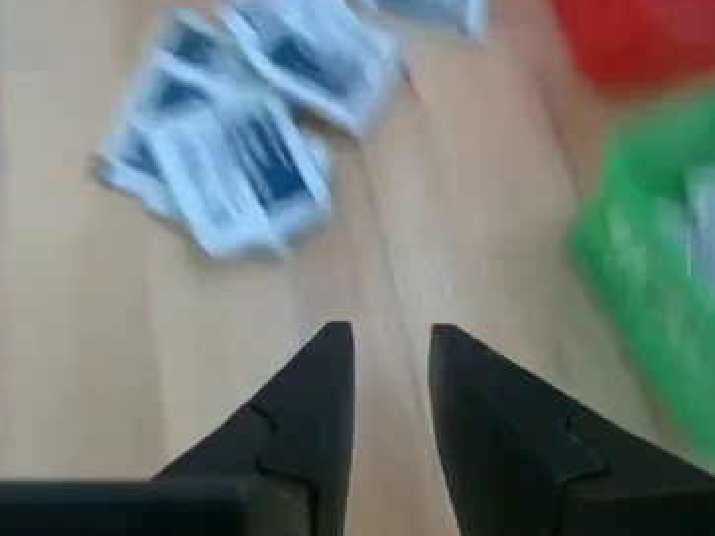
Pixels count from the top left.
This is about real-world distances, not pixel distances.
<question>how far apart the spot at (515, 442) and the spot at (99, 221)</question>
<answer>0.170 m.</answer>
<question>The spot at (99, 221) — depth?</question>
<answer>0.204 m.</answer>
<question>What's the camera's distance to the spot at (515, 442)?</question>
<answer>0.071 m.</answer>
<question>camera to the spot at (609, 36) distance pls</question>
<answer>0.229 m.</answer>
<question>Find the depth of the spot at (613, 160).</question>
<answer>0.196 m.</answer>
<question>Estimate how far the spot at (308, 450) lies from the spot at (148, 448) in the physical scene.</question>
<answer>0.138 m.</answer>
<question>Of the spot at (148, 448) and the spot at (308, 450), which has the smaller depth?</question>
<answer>The spot at (308, 450).</answer>
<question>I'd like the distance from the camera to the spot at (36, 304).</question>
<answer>0.193 m.</answer>
